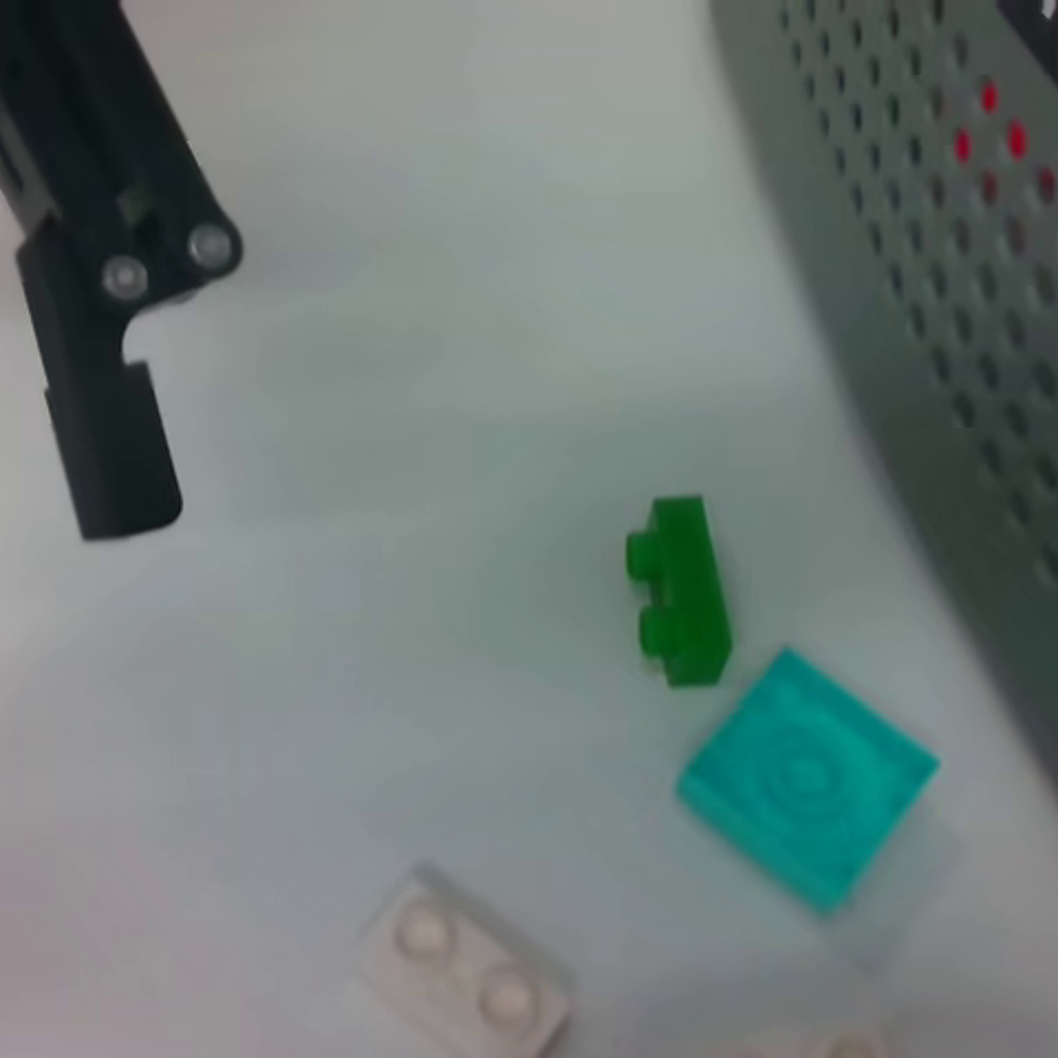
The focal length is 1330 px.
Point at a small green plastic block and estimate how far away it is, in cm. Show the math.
Position in the image: (686, 633)
Edge pixels: (661, 499), (694, 683)
Apparent size = √((694 − 661)² + (683 − 499)²) = 187 px
Real size ≈ 3.4 cm
Distance = focal length × real size ÷ apparent size = 1330 × 3.4 ÷ 187 = 24.2 cm
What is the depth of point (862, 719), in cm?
22.9
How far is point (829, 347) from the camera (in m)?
0.277
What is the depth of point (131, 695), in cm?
23.4
